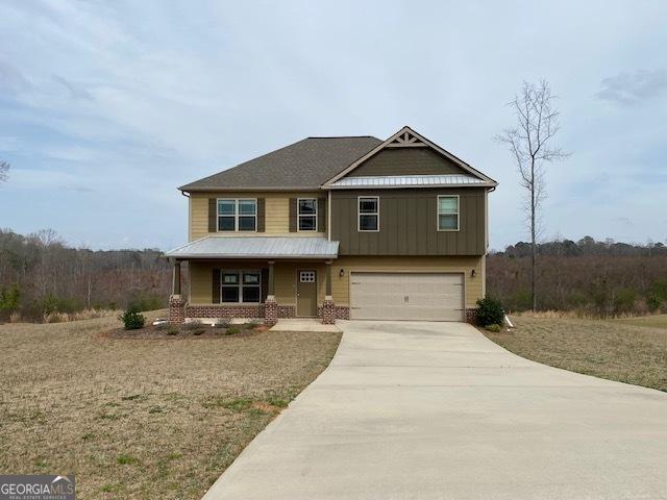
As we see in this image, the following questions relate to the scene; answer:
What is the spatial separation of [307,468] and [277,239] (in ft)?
53.3

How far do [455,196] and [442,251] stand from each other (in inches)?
86.5

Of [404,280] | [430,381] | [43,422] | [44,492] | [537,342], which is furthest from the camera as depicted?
[404,280]

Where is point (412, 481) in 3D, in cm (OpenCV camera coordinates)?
(70, 206, 456)

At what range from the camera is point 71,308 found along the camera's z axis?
107 feet

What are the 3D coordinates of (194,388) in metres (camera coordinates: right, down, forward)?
(-2.40, 2.38, 8.84)

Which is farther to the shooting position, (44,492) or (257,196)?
(257,196)

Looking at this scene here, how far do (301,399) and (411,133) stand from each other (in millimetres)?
14732

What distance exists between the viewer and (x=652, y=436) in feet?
19.4

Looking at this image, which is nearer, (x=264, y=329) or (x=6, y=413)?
(x=6, y=413)

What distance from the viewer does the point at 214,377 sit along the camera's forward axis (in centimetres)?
993

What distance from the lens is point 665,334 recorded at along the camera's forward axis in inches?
750

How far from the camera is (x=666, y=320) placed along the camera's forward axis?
25.3 metres

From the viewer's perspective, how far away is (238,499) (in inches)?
167

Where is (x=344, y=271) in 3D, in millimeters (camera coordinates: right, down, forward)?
(438, 856, 20547)

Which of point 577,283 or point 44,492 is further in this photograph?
point 577,283

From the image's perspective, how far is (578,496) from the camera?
4.20m

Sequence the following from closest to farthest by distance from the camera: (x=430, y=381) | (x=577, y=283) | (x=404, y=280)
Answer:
(x=430, y=381) → (x=404, y=280) → (x=577, y=283)

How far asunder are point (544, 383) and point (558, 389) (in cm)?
53

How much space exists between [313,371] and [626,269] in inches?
2029

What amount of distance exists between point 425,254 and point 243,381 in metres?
12.0

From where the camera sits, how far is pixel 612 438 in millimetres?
5852

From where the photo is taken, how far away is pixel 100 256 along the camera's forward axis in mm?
70812
